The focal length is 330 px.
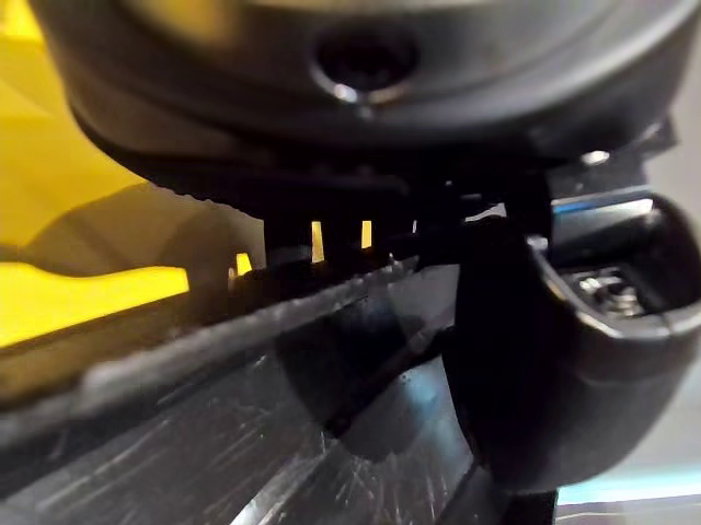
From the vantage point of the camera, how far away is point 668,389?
4.0 cm

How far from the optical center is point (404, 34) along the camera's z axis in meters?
0.04

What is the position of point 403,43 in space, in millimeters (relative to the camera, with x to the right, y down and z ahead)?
(4, -27, 38)

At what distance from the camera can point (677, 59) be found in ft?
0.13

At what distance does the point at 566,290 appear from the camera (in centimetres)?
4.0

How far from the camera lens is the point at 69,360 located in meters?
0.05

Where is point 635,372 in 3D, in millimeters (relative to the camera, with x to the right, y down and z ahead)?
(32, 11, 39)

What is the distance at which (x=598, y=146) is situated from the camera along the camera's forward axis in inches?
1.80

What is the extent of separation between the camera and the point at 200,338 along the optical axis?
4.2 cm

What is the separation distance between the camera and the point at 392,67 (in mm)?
39

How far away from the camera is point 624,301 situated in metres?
0.04

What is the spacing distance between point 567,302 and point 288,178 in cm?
4.6

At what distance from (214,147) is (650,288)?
0.209 feet

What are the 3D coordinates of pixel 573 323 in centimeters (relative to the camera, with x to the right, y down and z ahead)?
(2.4, 0.5, 3.8)

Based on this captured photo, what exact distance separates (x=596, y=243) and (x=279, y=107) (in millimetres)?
44

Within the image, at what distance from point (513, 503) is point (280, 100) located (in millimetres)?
107

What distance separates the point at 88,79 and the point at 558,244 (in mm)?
63
